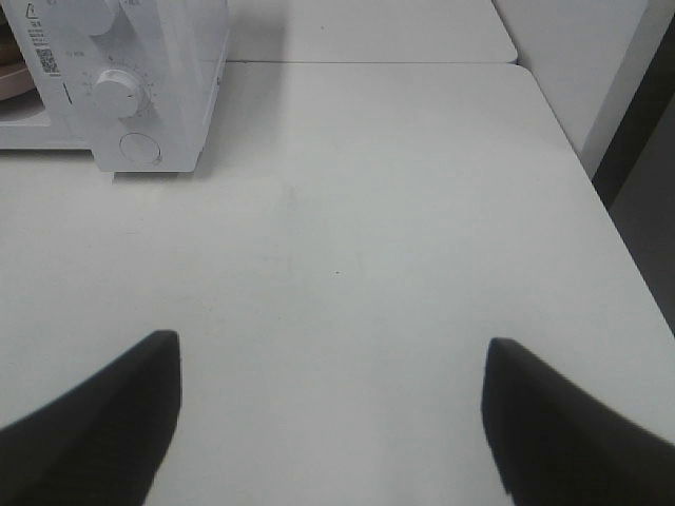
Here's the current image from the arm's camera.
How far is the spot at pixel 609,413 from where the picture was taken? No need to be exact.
around 9 cm

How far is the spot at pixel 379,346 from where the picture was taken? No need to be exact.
around 40 cm

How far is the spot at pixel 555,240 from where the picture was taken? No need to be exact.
around 48 cm

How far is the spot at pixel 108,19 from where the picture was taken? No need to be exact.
around 38 cm

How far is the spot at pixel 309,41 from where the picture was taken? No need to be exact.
around 72 cm

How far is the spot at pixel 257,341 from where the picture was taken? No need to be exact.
around 40 cm

